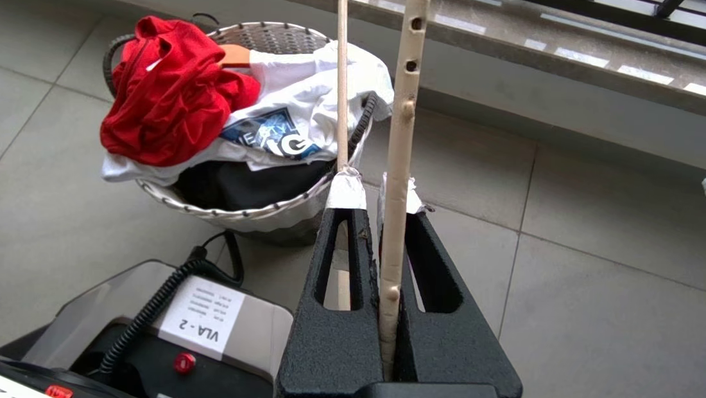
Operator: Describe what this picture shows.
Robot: A black gripper with wooden sticks by its fingers is above a grey tiled floor, near a basket of red, white and black clothes and a grey and black device with a coiled cable.
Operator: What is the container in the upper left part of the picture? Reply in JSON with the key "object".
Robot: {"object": "woven basket"}
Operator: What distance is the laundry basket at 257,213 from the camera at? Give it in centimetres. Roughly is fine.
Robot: 56cm
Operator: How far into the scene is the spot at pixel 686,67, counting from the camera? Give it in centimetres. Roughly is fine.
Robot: 76cm
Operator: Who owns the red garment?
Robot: The photo doesn't show who owns it, so I can't tell.
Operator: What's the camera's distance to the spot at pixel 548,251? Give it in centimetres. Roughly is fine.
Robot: 91cm
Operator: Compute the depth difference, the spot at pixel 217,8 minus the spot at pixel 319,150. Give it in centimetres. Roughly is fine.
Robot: 34cm
